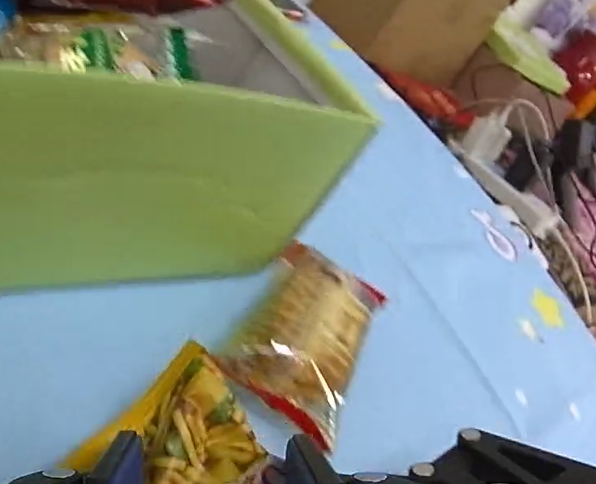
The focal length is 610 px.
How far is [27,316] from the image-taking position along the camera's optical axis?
19.1 centimetres

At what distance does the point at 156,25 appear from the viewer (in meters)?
0.211

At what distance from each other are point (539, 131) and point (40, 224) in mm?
823

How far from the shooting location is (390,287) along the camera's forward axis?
32.9 cm

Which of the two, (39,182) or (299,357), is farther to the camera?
(299,357)

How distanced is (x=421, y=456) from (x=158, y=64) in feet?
0.632

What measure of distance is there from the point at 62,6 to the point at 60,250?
0.286 ft

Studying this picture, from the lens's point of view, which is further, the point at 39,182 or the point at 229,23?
the point at 229,23

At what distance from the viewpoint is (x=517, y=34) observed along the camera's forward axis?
1.158 m

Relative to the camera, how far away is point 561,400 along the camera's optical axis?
36.0 centimetres

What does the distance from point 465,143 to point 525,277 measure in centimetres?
43.1

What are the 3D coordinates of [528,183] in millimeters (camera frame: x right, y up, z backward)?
(321, 86, -801)

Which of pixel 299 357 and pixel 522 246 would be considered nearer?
pixel 299 357

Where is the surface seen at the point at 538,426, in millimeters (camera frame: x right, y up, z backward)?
(143, -102, -323)

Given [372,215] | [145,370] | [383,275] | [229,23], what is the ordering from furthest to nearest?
[372,215] → [383,275] → [229,23] → [145,370]

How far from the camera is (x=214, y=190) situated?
0.207 m

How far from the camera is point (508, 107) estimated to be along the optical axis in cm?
84.4

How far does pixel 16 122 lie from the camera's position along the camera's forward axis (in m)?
0.143

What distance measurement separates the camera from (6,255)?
0.178m

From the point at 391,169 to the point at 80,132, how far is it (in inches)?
12.33

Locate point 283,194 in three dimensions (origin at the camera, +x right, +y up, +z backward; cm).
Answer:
(-0.5, 1.8, -23.2)

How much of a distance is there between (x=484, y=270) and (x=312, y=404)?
247 mm

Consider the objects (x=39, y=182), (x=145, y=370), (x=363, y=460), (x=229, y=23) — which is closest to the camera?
(x=39, y=182)
